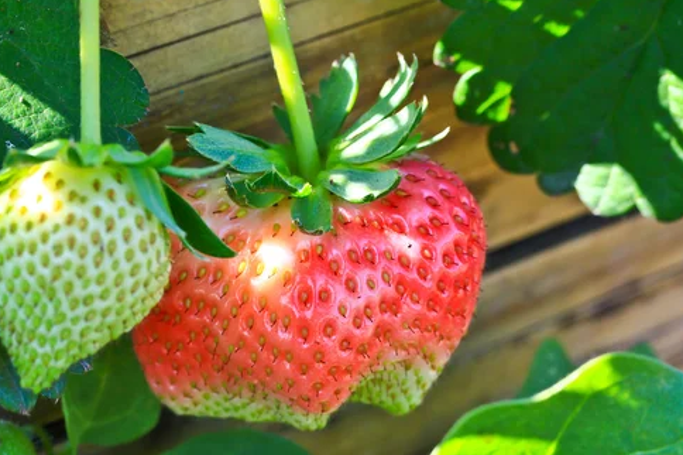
To grasp the strawberry at (319, 269), the gripper must open about 1.9 inches.
The estimate for the length of the green sepal at (177, 214) is 0.7 inches.
distance from the unripe white strawberry at (65, 264) to the strawberry at (319, 269) is roughly 1.5 inches
